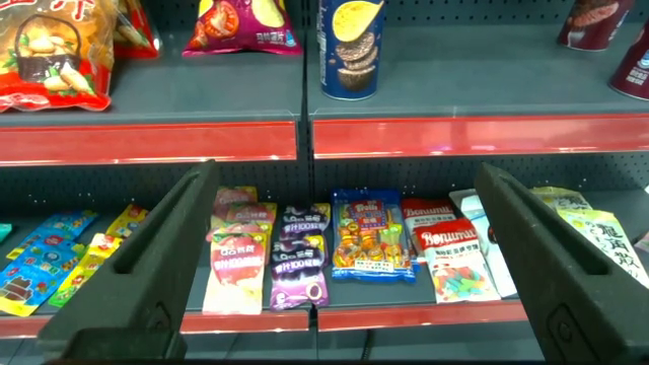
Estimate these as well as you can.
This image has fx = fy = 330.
Q1. Depth of the spot at column 14, row 258 from the viewer? Reply in plain English.
A1. 68.4 cm.

Q2. If you measured from the camera, would the spot at column 384, row 332 or the spot at column 553, row 342 be closer? Reply in plain English.
A2. The spot at column 553, row 342 is nearer the lens.

Q3. What distance separates the spot at column 148, row 297 from the camera? Reply in plain English.
A3. 7.2 cm or so.

Q4. Relative to the spot at column 552, row 106, how far back does the spot at column 608, row 20 sit? Reply in plain English.
A4. It's 11.4 cm farther away.

Q5. Please give distance of the spot at column 553, row 342 from the spot at column 183, row 243. Reply in plain English.
A5. The distance is about 10.1 cm.

Q6. Estimate the distance from the camera to the spot at column 183, row 243. Reply in plain English.
A6. Roughly 9.1 cm.

Q7. dist the spot at column 384, row 332 to the spot at column 148, row 297? Reply in plain English.
A7. Approximately 101.3 cm.

